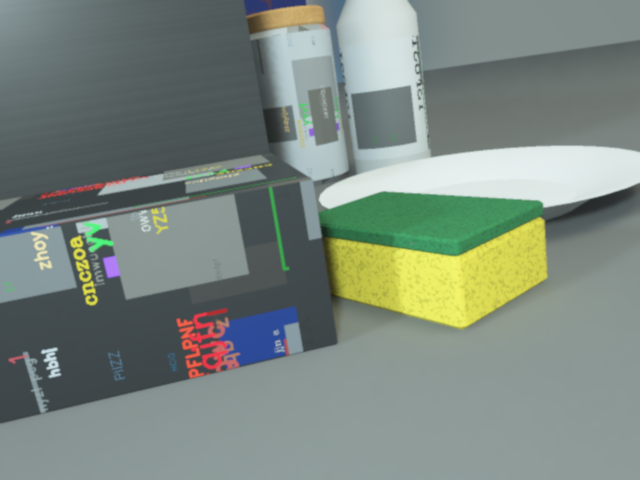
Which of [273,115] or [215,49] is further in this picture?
[273,115]

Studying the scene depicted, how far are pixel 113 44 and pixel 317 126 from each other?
0.213 m

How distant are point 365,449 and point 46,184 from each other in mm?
261

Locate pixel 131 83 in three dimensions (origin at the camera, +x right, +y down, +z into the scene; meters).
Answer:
(-0.106, -0.088, 0.344)

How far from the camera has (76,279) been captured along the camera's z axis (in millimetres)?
191

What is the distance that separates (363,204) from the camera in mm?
277

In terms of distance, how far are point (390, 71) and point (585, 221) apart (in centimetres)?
24.4

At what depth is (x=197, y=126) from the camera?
36.1 cm

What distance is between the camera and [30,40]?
32.3 cm

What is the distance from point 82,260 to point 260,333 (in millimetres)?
62

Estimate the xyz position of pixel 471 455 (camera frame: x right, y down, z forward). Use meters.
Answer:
(0.036, 0.051, 0.146)

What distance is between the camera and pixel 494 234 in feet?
0.707

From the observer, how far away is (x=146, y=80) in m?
0.347

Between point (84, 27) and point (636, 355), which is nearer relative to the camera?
point (636, 355)

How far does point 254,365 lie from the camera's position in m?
0.210

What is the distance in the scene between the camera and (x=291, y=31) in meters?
0.496

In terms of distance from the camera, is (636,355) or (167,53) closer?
(636,355)

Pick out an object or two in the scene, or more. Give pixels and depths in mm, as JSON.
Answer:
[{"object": "sponge", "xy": [434, 253], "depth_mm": 211}]
